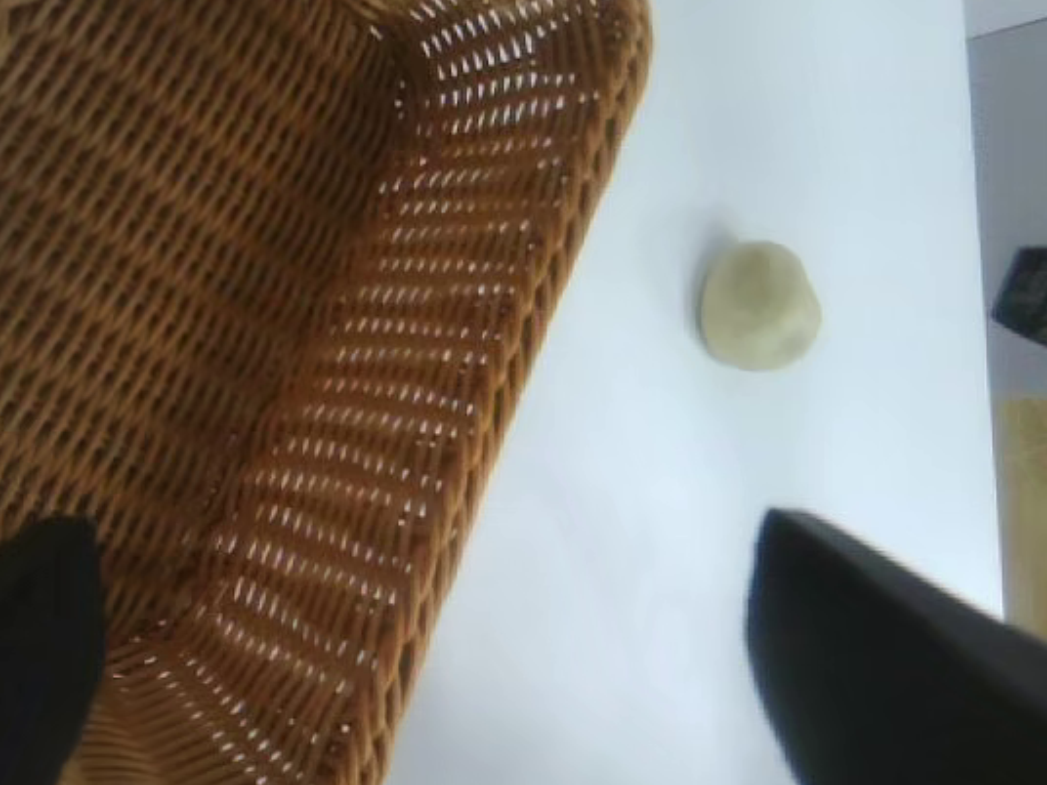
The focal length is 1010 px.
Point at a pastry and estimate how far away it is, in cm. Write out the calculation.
Position in the image: (758, 305)
Edge pixels: (760, 243), (760, 370)
Size in pixels = 370 - 243 = 127 px
Physical size ≈ 5.9 cm
Distance from the camera = focal length * physical size / size in pixels = 1010 * 5.9 / 127 = 46.9 cm
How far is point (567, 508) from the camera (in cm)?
42.1
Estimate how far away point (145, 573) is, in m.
0.291
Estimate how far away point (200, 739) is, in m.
0.255
